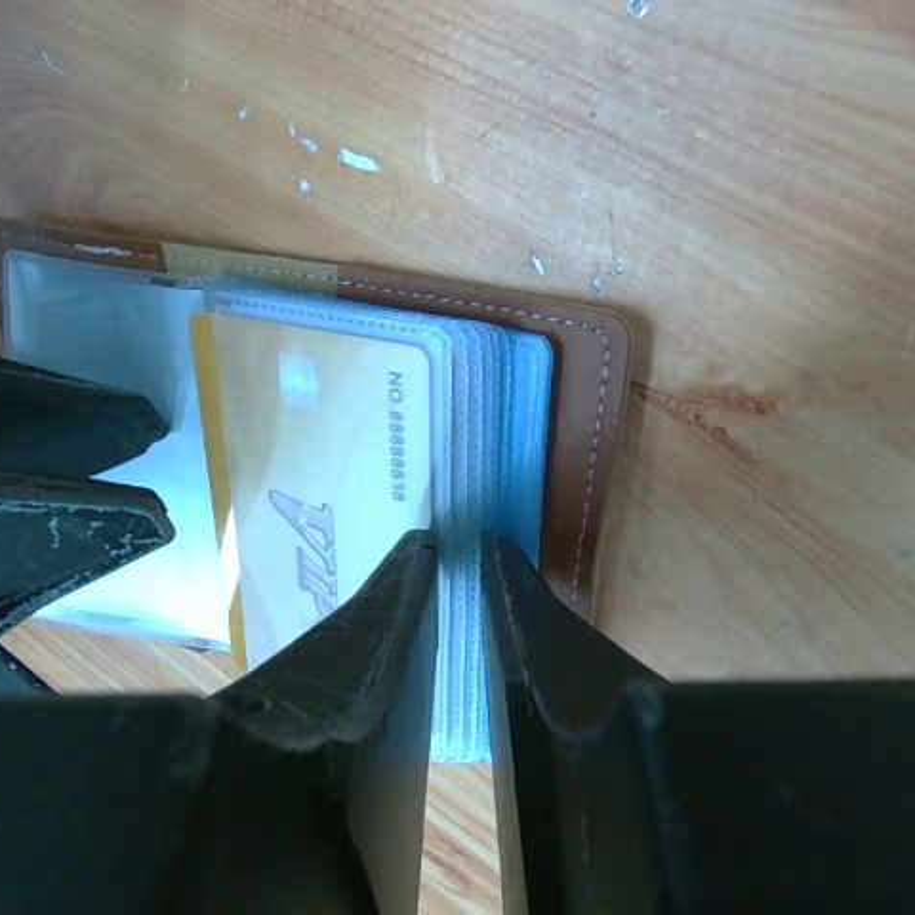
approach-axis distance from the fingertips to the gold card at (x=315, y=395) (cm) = 2
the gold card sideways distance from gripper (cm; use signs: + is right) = -2
